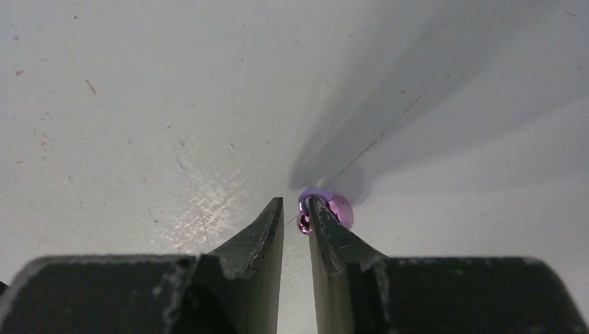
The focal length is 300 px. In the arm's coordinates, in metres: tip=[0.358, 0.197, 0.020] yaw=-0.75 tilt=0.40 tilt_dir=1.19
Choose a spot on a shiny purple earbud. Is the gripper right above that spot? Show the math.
Shiny purple earbud: pixel (338, 204)
Going straight down, the gripper lands at: (298, 193)
Error right in the image ≈ 0.021 m
Error up in the image ≈ -0.001 m
Image right, in the arm's axes = (cos(yaw), sin(yaw)) = (cos(-0.75), sin(-0.75)) = (0.732, -0.682)
Image up, in the arm's axes = (-sin(yaw), cos(yaw)) = (0.682, 0.732)
Move = error right · image right + error up · image up = 0.021 · (0.732, -0.682) + (-0.001) · (0.682, 0.732) = (0.015, -0.015) m
Target = tip + move = (0.358, 0.197) + (0.015, -0.015) = (0.373, 0.182) m
Distance to move = √(0.015² + (-0.015)²) = 0.021 m
Lined up (within 0.02 m)? 0.021 ≥ 0.02, so no
